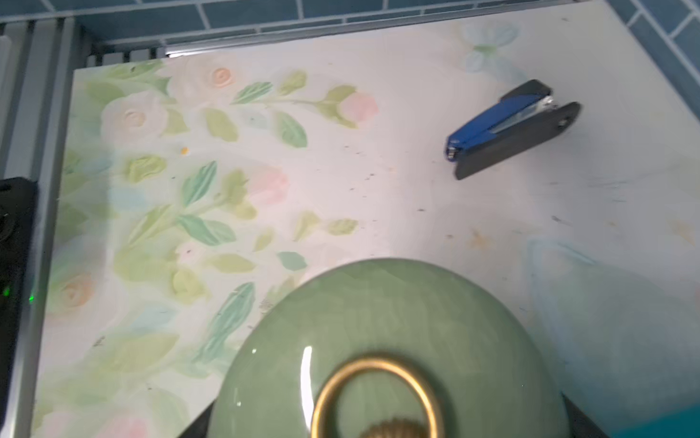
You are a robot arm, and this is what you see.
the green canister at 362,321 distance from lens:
7cm
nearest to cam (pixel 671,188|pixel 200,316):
Pixel 200,316
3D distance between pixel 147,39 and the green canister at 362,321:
52cm
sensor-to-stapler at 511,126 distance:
32cm
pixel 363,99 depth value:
37cm
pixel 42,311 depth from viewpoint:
29cm
